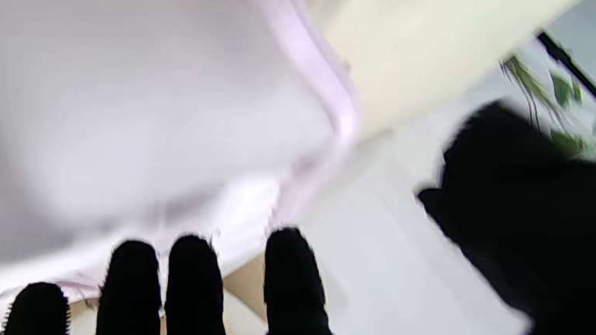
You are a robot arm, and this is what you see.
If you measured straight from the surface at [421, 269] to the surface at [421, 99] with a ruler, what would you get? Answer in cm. Approximately 25.0 cm.
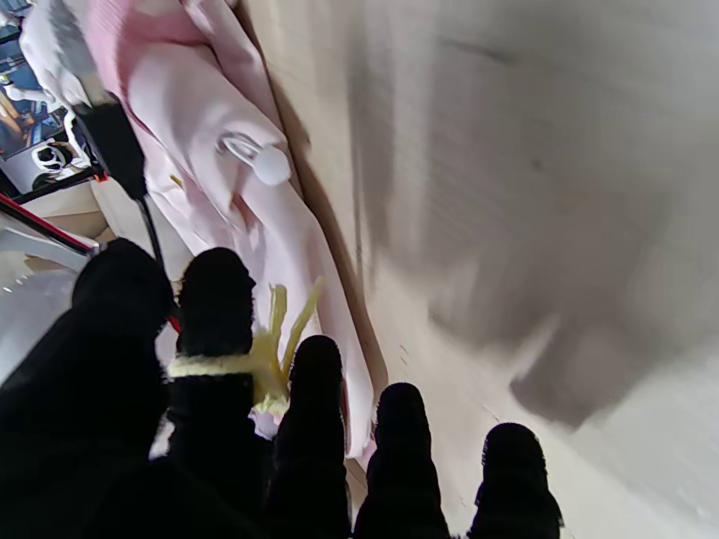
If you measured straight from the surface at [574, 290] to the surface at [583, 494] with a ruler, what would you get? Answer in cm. Approximately 9.6 cm.
